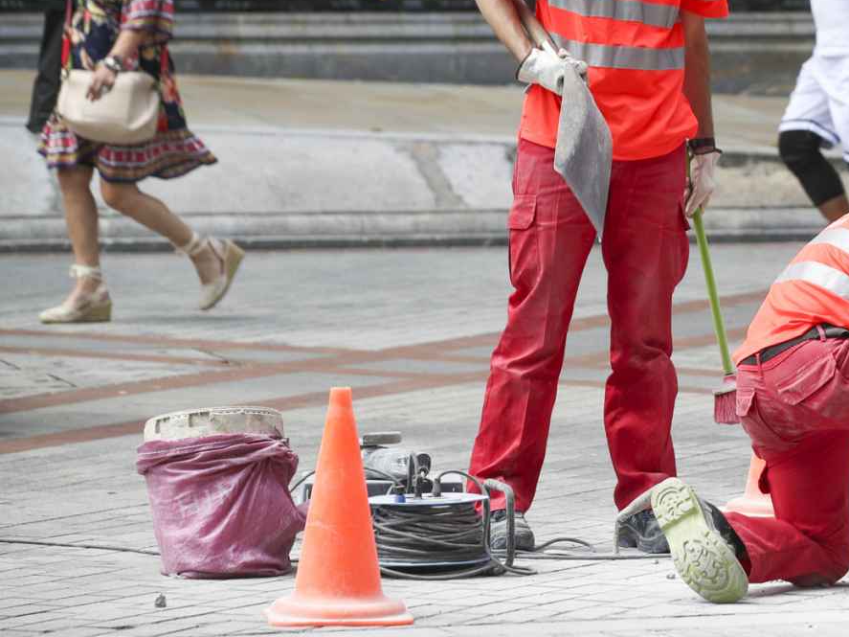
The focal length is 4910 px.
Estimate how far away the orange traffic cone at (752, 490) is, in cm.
1272.7
